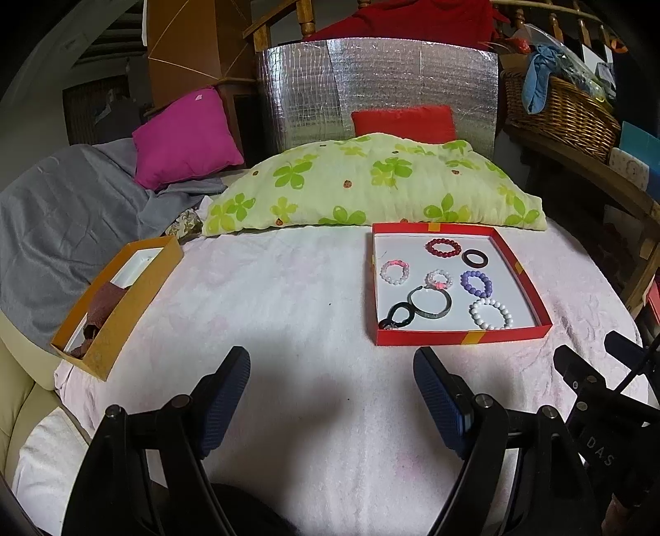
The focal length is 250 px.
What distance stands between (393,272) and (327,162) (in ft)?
1.064

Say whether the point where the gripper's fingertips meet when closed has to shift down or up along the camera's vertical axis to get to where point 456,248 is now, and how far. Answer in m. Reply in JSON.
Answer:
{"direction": "up", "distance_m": 0.099}

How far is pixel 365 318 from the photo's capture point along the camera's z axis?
348 mm

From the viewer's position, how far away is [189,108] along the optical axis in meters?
0.626

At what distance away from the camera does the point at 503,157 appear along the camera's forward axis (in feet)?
2.756

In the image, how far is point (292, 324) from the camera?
35.0 cm

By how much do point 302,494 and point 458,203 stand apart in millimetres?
587

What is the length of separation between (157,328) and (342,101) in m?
1.035

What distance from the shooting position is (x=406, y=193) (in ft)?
1.659

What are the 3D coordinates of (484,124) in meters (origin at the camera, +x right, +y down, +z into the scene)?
(0.654, -0.668, 0.762)

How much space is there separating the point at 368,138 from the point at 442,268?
0.485 metres

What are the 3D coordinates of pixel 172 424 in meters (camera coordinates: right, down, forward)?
(-0.050, 0.045, 0.060)

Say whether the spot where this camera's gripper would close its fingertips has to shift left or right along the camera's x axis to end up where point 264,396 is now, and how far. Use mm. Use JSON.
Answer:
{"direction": "left", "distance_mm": 77}

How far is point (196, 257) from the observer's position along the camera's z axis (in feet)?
1.725

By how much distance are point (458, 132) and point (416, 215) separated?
2.241 ft

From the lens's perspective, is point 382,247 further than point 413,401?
Yes

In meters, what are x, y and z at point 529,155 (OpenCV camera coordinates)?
(0.923, -0.590, 0.780)

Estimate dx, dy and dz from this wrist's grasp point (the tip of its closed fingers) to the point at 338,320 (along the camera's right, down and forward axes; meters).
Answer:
(0.013, 0.018, 0.219)

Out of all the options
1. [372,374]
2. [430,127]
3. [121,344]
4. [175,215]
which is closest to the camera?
[372,374]

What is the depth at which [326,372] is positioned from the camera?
290 millimetres

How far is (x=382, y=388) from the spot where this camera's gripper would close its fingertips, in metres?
0.171

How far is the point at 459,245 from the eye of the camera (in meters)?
0.438

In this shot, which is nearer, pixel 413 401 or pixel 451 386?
pixel 451 386

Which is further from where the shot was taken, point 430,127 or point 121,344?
point 430,127

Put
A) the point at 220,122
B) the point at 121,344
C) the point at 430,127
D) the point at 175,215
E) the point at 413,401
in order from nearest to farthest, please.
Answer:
the point at 413,401, the point at 121,344, the point at 175,215, the point at 220,122, the point at 430,127

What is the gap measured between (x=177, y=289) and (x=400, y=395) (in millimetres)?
441

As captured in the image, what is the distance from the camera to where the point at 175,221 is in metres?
0.586
